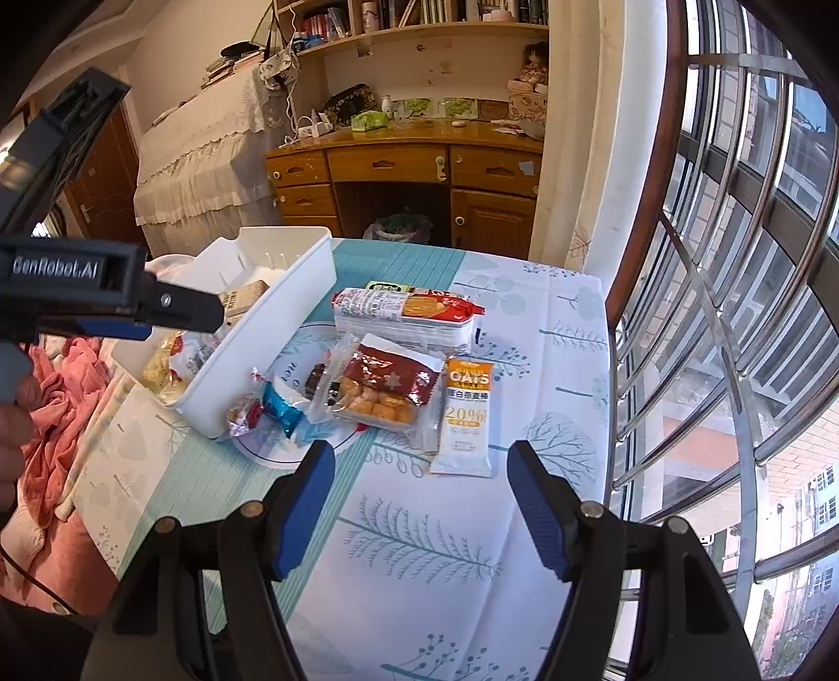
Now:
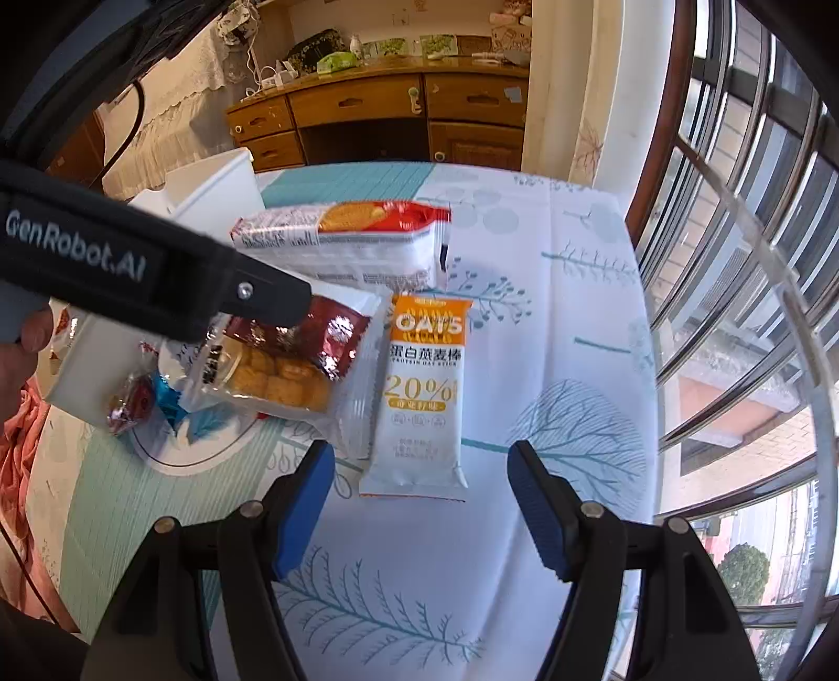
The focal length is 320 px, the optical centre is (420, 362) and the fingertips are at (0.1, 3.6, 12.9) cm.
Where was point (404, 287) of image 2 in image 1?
[452, 353]
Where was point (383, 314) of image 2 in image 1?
[443, 371]
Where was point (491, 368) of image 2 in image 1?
[504, 403]
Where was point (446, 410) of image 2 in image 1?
[479, 426]
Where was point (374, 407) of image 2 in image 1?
[439, 423]
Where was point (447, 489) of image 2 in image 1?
[480, 470]
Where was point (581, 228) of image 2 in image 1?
[569, 308]
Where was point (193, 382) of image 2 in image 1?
[315, 404]
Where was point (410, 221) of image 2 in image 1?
[461, 314]
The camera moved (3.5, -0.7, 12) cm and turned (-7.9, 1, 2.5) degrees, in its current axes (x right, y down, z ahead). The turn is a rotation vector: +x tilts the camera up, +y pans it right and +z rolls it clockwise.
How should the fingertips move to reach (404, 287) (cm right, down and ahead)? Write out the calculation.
Match in image 1: (452, 353)
Lens distortion: small
With the camera's turn undone = (452, 353) rotated by (7.9, -1, -2.5) degrees = (445, 307)
Disparity in x = 445 - 404 = 41 px
Pixels from centre = 445 - 420 = 25 px
Depth = (focal length * move right - pixels from centre * move ahead) / disparity = (320 * 3.5 - 25 * 12) / 41 = (1120 - 300) / 41 = 820 / 41 = 20.0 cm
Right of the camera = (x - centre x) * depth / focal length = (404 - 420) * 20.0 / 320 = -1.0 cm
Down from the camera = (y - centre y) * depth / focal length = (287 - 362) * 20.0 / 320 = -4.7 cm
From the fingertips = (right, down, depth) - fingertips = (-1.0, -4.7, 20.0) - (0.1, 3.6, 12.9) = (-1.1, -8.3, 7.1) cm
If I closed now, would that point be between the fingertips? no
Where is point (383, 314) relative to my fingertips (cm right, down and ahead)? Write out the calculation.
Match in image 1: (443, 371)
Lens distortion: small
With the camera's turn undone = (443, 371) rotated by (7.9, -1, -2.5) degrees = (437, 326)
Disparity in x = 437 - 383 = 54 px
Pixels from centre = 437 - 420 = 17 px
Depth = (focal length * move right - pixels from centre * move ahead) / disparity = (320 * 3.5 - 17 * 12) / 54 = (1120 - 204) / 54 = 916 / 54 = 17.0 cm
Right of the camera = (x - centre x) * depth / focal length = (383 - 420) * 17.0 / 320 = -2.0 cm
Down from the camera = (y - centre y) * depth / focal length = (314 - 362) * 17.0 / 320 = -2.5 cm
From the fingertips = (right, down, depth) - fingertips = (-2.0, -2.5, 17.0) - (0.1, 3.6, 12.9) = (-2.1, -6.1, 4.1) cm
If I closed now, would that point be between the fingertips? no
